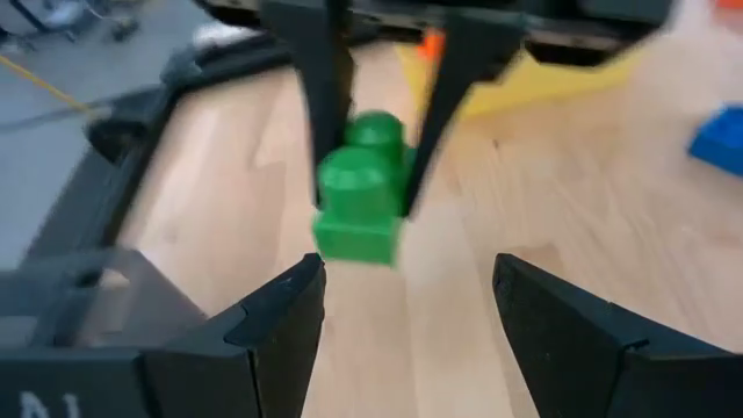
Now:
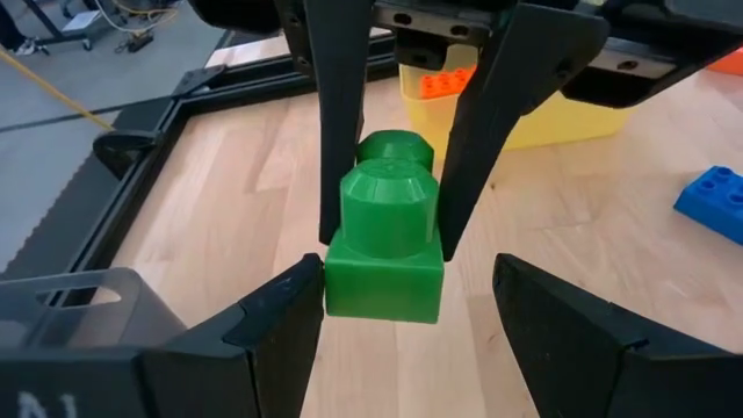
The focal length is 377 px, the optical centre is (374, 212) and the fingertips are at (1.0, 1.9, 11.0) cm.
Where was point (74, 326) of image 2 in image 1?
[85, 311]
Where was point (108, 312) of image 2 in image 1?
[116, 296]
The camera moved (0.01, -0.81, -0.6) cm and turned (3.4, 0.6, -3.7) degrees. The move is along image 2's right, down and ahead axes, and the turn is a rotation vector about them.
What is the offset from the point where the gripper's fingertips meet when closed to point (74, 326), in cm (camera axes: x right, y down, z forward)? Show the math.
Match in image 1: (85, 311)
Lens distortion: small
Without the rotation = (85, 311) rotated by (-3.4, -0.6, 3.7) degrees = (67, 317)
Parallax in y = 317 - 326 = -9 px, too small to triangulate
Depth by eye ≈ 25.1 cm
Right of the camera ≈ -20.2 cm
Down from the camera ≈ 7.7 cm
Offset = (right, down, depth) - fingertips = (-20.2, 7.7, 25.1) - (1.0, 1.9, 11.0) = (-21.2, 5.8, 14.1) cm
Between the fingers? no
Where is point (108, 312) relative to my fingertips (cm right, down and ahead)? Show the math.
Match in image 1: (116, 296)
Lens distortion: small
Without the rotation = (116, 296) rotated by (-3.4, -0.6, 3.7) degrees = (101, 303)
Parallax in y = 303 - 312 = -9 px, too small to triangulate
Depth by eye ≈ 23.8 cm
Right of the camera ≈ -17.0 cm
Down from the camera ≈ 6.4 cm
Offset = (right, down, depth) - fingertips = (-17.0, 6.4, 23.8) - (1.0, 1.9, 11.0) = (-18.0, 4.5, 12.8) cm
Between the fingers? no
